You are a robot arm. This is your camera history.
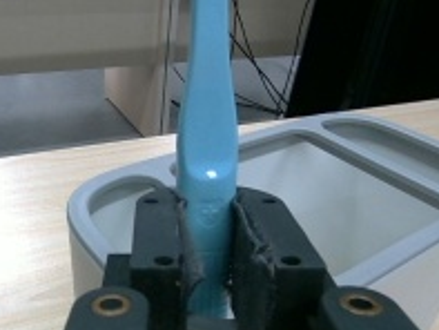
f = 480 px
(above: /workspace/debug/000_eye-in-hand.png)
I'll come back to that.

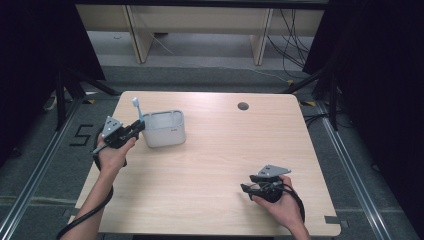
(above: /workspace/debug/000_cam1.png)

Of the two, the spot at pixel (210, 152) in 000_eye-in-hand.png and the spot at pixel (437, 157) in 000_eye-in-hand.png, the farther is the spot at pixel (437, 157) in 000_eye-in-hand.png.
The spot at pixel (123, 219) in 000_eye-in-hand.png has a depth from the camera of 0.149 m.
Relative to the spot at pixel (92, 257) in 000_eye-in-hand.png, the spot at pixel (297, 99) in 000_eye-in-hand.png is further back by 1.432 m.
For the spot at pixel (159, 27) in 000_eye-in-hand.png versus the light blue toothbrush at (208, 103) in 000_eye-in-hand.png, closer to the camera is the light blue toothbrush at (208, 103) in 000_eye-in-hand.png.
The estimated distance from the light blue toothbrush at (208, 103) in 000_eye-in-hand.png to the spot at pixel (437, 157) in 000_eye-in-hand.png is 0.137 m.
